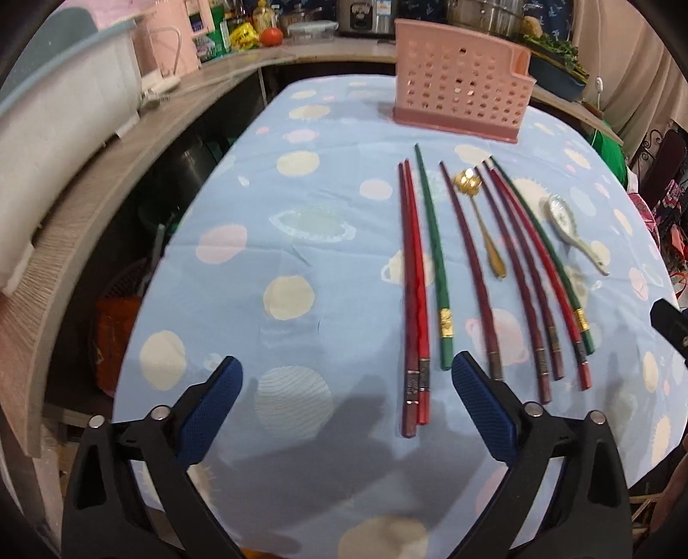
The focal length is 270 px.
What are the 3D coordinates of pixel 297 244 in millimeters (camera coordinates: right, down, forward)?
(-37, -27, 201)

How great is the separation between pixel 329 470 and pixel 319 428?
0.027 meters

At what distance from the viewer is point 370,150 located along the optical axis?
26.5cm

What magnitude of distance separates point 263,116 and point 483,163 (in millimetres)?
317

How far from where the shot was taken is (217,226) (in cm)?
21.6

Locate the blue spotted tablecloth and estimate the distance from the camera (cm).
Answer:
(300, 267), 19.0 cm

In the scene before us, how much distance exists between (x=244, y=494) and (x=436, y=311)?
17.2 cm

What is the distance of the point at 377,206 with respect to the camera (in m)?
0.219

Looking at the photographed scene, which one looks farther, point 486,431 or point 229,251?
point 229,251

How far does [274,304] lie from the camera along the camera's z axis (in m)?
0.175

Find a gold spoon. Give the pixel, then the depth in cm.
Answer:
(481, 219), 20.9 cm

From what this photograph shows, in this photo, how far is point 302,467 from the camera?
0.398 ft

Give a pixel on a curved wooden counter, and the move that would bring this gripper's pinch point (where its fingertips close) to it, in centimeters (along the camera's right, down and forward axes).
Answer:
(142, 128), offset (-27.6, -24.0, 10.6)

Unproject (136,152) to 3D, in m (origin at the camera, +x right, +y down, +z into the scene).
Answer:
(-0.227, -0.137, 0.196)

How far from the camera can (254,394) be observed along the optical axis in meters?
0.144

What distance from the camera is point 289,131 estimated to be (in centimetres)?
29.8

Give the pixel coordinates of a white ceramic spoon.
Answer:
(572, 234)

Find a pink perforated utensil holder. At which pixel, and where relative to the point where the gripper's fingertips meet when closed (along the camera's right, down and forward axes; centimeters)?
(460,77), offset (13.7, -27.3, 9.3)

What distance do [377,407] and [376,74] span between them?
67.0 centimetres

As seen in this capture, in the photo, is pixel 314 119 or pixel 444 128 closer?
pixel 444 128

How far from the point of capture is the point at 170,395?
140 millimetres

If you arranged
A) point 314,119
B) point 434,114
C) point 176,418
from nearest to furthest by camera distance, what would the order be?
point 176,418 < point 434,114 < point 314,119
